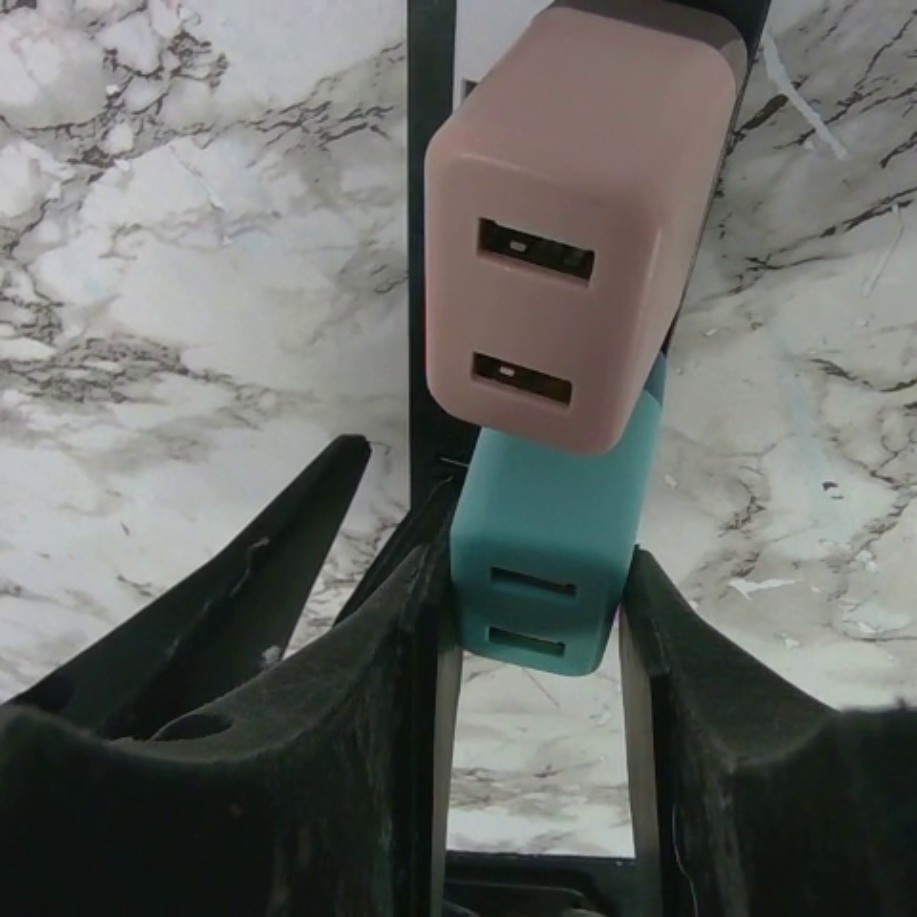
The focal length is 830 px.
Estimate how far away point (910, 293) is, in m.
0.166
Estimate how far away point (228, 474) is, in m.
0.259
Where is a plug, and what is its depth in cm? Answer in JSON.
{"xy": [574, 157], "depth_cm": 8.6}
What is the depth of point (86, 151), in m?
0.190
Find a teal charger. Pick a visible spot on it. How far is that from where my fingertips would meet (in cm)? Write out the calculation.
Where the fingertips would meet: at (541, 568), depth ≈ 14.9 cm
Teal charger: at (545, 516), depth ≈ 12.6 cm
Forward = object depth − fingertip depth = 12.6 − 14.9 = -2.3 cm
Right of the fingertips ≈ 0.1 cm
Down from the fingertips ≈ -1.1 cm
Distance = √(forward² + right² + down²) = √((-2.3)² + 0.1² + (-1.1)²) = 2.6 cm
